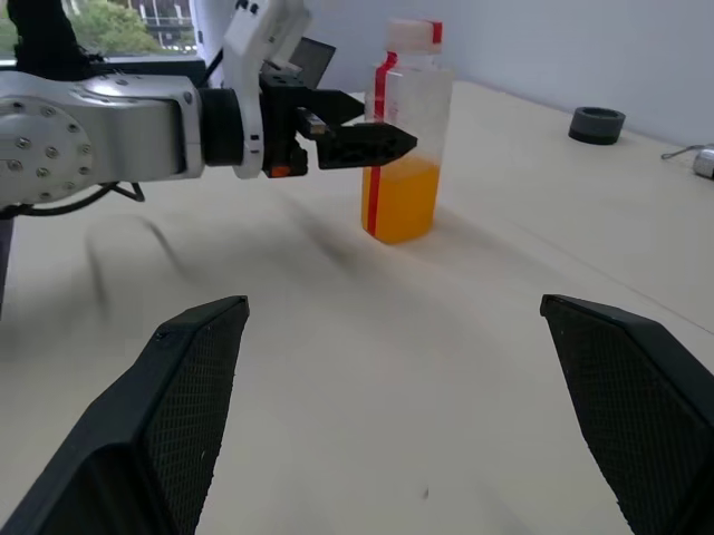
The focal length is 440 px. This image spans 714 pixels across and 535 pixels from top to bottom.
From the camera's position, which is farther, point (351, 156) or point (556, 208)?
point (556, 208)

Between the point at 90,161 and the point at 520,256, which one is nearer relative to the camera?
the point at 90,161

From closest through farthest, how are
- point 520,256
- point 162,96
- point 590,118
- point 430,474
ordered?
point 430,474
point 162,96
point 520,256
point 590,118

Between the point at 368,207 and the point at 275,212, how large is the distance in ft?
0.311

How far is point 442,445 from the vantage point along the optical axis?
0.207 m

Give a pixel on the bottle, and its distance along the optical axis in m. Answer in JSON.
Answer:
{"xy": [405, 198], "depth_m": 0.349}

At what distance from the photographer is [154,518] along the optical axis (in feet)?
0.200

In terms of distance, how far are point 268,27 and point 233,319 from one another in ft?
0.715

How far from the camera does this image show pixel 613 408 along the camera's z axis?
0.077m

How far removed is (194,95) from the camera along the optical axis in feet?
0.848

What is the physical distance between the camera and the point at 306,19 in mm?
283

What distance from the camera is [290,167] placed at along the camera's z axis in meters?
0.308

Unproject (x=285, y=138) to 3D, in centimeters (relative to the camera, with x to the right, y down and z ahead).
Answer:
(-4.4, -8.5, 28.9)

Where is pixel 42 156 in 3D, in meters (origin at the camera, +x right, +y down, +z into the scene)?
(-0.163, -0.059, 0.228)

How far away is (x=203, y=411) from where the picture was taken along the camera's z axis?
0.075m

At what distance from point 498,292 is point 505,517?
16.4cm

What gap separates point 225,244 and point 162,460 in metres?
0.306

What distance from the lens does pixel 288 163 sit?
0.994ft
